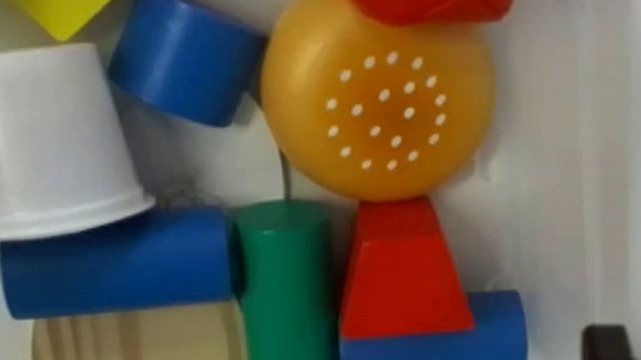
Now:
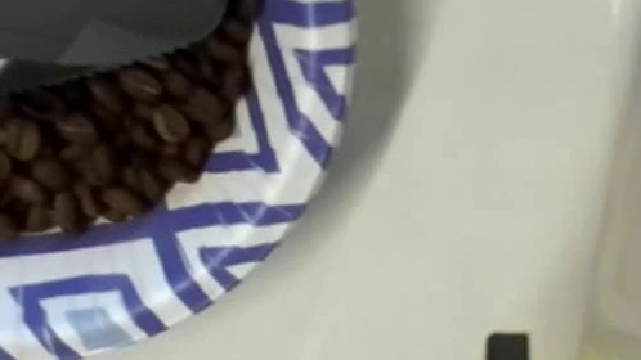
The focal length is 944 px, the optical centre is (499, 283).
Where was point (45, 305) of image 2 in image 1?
out of view
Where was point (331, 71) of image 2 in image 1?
out of view
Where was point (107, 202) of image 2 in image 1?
out of view
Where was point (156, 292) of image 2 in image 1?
out of view
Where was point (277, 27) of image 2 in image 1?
out of view
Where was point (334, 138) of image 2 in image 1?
out of view
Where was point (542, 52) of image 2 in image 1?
out of view
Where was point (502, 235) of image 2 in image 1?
out of view
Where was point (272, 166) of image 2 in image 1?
out of view
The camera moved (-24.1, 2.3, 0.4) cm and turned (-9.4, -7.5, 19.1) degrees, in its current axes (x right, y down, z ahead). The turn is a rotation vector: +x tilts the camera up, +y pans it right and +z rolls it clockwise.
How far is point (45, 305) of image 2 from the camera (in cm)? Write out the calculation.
In image 1: out of view, so can't triangulate
Depth ≈ 21.5 cm
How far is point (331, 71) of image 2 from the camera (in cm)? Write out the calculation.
In image 1: out of view, so can't triangulate
Depth ≈ 20.3 cm
